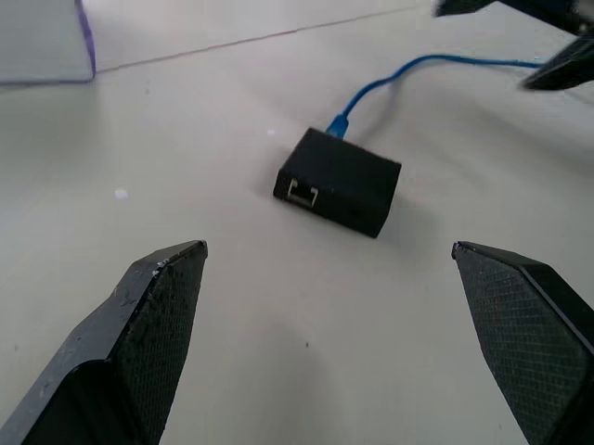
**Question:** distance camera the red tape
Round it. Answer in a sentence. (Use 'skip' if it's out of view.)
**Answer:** skip

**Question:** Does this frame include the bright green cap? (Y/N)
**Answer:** N.

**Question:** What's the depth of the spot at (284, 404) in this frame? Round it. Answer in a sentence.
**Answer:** The scene depth at the spot at (284, 404) is 4 inches.

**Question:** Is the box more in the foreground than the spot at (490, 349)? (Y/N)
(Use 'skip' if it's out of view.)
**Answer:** N.

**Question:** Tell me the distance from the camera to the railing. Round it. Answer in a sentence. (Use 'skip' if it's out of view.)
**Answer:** skip

